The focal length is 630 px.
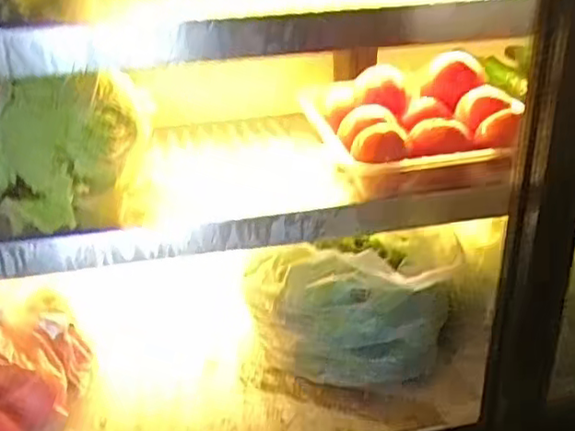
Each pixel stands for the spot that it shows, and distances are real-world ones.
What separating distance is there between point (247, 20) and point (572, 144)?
0.900 ft

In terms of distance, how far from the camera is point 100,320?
0.854m

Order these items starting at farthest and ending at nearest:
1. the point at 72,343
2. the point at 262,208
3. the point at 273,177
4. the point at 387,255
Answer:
the point at 262,208, the point at 273,177, the point at 387,255, the point at 72,343

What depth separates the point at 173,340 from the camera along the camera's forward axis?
88.5cm

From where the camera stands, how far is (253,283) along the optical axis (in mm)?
724

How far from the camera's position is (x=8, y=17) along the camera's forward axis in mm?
513

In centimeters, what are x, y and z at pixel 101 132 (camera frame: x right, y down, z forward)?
(-16.3, -7.3, 54.8)

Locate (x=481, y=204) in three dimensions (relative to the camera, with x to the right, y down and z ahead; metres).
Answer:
(0.203, -0.011, 0.670)

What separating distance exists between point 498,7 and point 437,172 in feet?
0.530

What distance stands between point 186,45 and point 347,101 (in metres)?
0.251

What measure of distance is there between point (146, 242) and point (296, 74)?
0.303 m

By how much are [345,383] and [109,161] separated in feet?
1.105

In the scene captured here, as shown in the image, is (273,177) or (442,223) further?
(273,177)

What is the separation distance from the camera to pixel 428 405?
0.653 meters

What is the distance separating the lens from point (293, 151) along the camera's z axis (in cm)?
88.2

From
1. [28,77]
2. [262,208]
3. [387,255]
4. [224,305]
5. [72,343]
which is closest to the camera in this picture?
[28,77]

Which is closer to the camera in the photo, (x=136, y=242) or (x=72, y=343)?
(x=136, y=242)

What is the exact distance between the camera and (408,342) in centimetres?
65.9

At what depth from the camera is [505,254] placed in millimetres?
520

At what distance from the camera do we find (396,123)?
0.673 meters

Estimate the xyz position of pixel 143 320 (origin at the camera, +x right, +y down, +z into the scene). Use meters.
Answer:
(-0.199, 0.146, 0.864)

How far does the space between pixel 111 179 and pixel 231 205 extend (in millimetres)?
518

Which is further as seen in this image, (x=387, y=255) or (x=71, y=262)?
(x=387, y=255)
